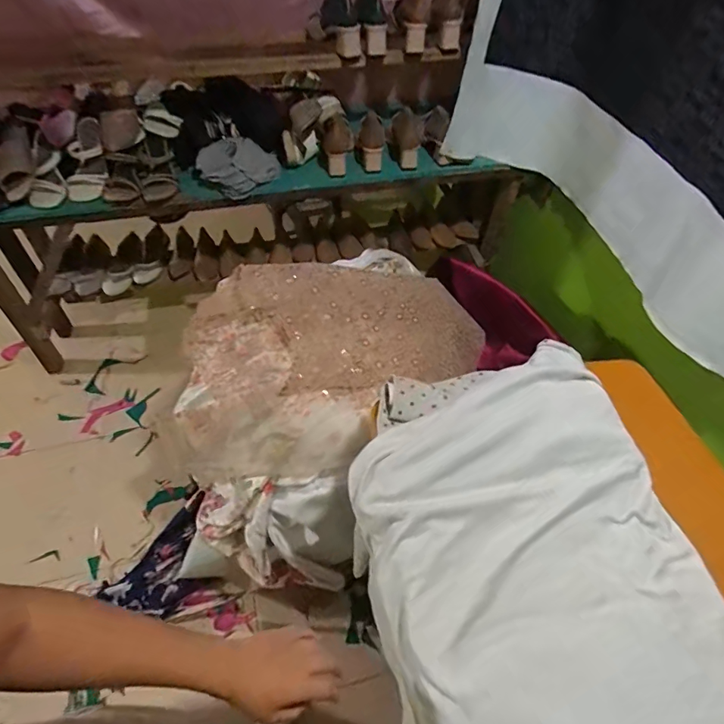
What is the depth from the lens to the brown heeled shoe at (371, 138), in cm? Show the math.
Opposite edges: (371, 111), (371, 172)
Real span across the line of sight ≈ 17.2 cm
Apparent span = 172 - 111 = 61 px
Focal length ≈ 450 px
Depth = focal length × real span / apparent span = 450 × 17.2 / 61 = 126.9 cm
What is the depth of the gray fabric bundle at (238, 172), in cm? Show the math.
Opposite edges: (201, 180), (258, 144)
Real span across the line of sight ≈ 17.4 cm
Apparent span = √((258 - 201)² + (180 - 144)²) = 67 px
Depth = focal length × real span / apparent span = 450 × 17.4 / 67 = 116.9 cm
